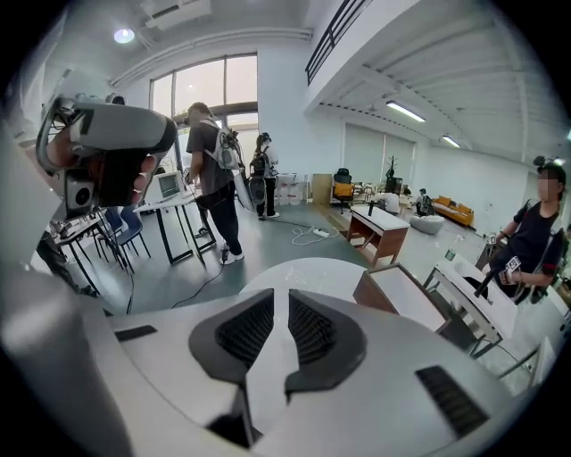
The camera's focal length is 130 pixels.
- Do you think the spot at pixel column 216, row 203 or the spot at pixel column 376, row 186 is closer to the camera?
- the spot at pixel column 216, row 203
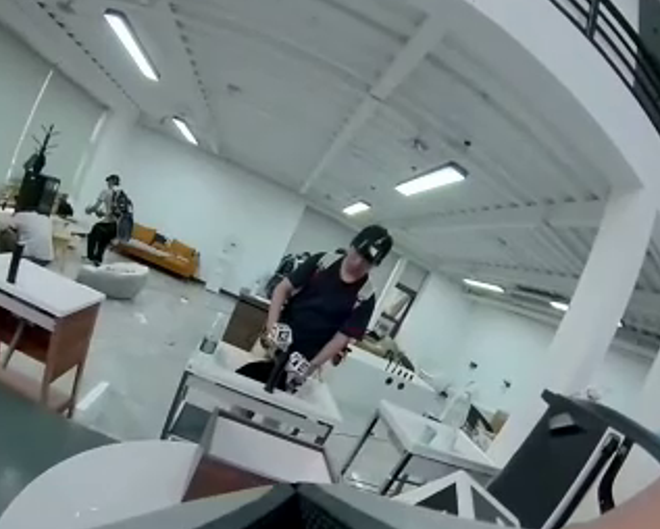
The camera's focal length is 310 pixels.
- Do you think the spot at pixel column 325, row 230 or the spot at pixel column 259, row 69 is closer to the camera?
- the spot at pixel column 259, row 69
